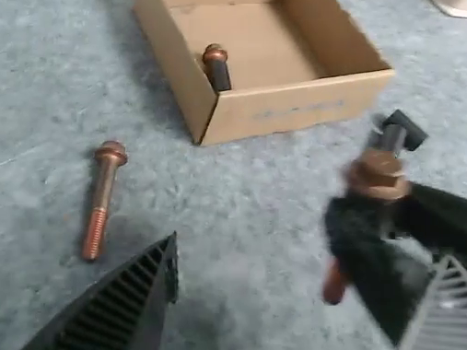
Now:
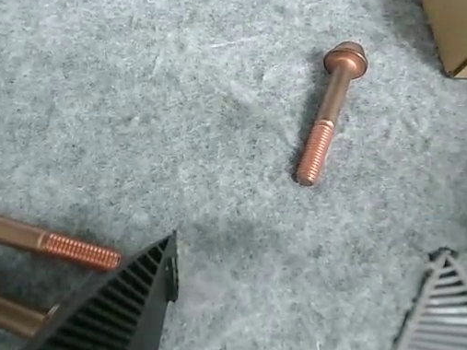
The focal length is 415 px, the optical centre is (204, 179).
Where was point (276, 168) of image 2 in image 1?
[65, 254]
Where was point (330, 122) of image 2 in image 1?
[102, 208]
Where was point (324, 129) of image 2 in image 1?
[98, 214]
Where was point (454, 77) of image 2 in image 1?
[201, 146]
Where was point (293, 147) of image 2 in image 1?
[78, 233]
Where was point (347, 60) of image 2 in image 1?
[110, 155]
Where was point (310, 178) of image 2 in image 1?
[92, 256]
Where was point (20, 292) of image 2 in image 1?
out of view
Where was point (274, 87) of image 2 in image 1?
[57, 186]
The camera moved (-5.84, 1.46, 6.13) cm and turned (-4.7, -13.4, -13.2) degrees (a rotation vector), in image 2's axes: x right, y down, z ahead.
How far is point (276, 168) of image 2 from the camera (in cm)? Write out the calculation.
In image 1: (65, 254)
Lens distortion: small
Without the rotation = (65, 254) rotated by (4.7, 13.4, 13.2) degrees = (158, 196)
Parallax in x = 158 - 276 = -118 px
Pixels from centre = 158 - 204 = -46 px
Depth = (focal length * move right - pixels from centre * move ahead) / parallax = (415 * (-5.84) - (-46) * 6.13) / (-118) = (-2423.6 - (-281.98)) / (-118) = -2141.62 / (-118) = 18.1 cm
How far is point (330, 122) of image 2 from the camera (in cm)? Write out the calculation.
In image 1: (102, 208)
Lens distortion: small
Without the rotation = (102, 208) rotated by (4.7, 13.4, 13.2) degrees = (200, 161)
Parallax in x = 200 - 330 = -130 px
Pixels from centre = 200 - 204 = -4 px
Depth = (focal length * move right - pixels from centre * move ahead) / parallax = (415 * (-5.84) - (-4) * 6.13) / (-130) = (-2423.6 - (-24.52)) / (-130) = -2399.08 / (-130) = 18.5 cm
